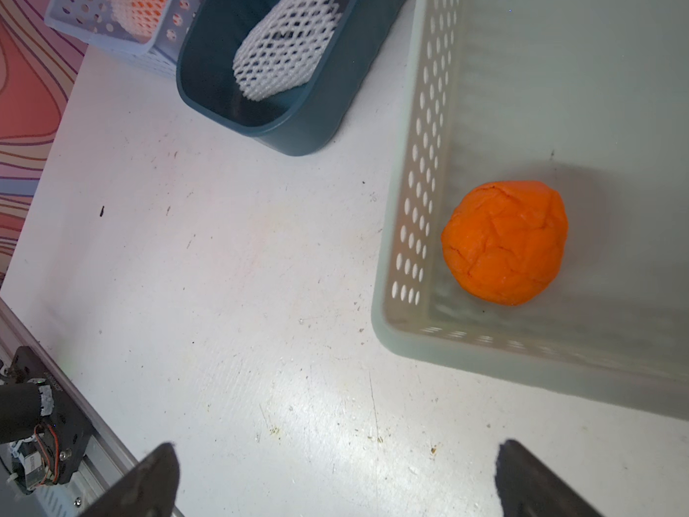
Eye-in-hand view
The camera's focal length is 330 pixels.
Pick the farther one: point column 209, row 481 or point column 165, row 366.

point column 165, row 366

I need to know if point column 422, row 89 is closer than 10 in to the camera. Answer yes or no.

yes

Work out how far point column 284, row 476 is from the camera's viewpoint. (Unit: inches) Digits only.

10.4

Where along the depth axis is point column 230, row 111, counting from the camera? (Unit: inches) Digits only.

13.7

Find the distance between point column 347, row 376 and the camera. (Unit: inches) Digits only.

10.2

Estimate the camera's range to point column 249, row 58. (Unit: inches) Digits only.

11.8

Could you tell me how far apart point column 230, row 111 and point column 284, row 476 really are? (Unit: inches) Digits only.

12.9

